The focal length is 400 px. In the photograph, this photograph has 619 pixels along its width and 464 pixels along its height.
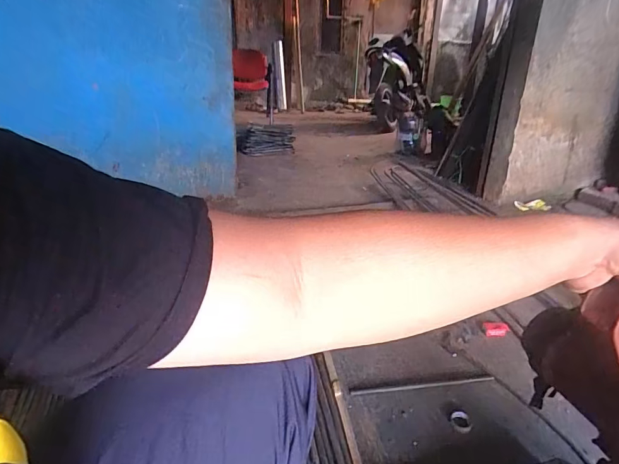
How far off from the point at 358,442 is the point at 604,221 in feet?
2.168

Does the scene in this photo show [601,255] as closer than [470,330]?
Yes

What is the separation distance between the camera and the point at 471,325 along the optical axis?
3.654 feet

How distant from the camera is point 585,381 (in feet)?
1.597

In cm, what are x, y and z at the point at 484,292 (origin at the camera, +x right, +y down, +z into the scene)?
(12.7, 4.4, 29.4)

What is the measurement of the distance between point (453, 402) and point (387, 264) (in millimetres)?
755

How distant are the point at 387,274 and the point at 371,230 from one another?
0.102 ft

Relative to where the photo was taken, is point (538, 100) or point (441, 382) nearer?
point (441, 382)

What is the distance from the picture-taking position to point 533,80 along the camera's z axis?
5.336 feet

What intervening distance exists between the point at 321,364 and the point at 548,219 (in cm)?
72.9

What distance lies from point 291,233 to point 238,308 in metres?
0.059

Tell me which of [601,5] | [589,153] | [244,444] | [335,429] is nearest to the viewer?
[244,444]

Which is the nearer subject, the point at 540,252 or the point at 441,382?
the point at 540,252

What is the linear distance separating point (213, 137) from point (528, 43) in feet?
4.536

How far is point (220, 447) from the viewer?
13.45 inches

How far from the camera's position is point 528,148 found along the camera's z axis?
1.806 m

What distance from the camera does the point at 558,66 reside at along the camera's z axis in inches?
65.24

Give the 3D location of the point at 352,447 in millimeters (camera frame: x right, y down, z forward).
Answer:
(83, 417, 783)

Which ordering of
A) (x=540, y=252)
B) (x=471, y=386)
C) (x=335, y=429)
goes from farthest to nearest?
(x=471, y=386), (x=335, y=429), (x=540, y=252)

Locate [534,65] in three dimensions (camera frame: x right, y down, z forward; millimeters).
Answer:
(919, -679, 1626)

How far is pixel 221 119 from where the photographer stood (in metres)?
1.577

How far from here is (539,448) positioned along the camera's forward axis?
783mm

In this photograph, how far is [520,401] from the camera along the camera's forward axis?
907 millimetres
